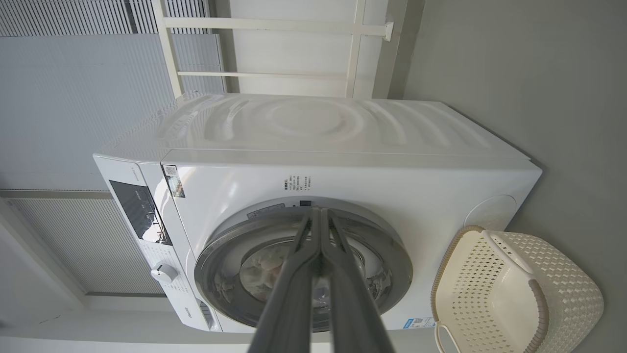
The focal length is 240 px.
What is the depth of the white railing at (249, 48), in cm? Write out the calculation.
Real size ~ 80.3 cm
Edge pixels: (162, 48), (359, 48)
Size in pixels = 359 - 162 = 197 px
Distance = focal length * real size / size in pixels = 240 * 80.3 / 197 = 97.8 cm
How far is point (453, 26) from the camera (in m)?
0.72
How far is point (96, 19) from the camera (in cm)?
96.7
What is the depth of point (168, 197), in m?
0.40
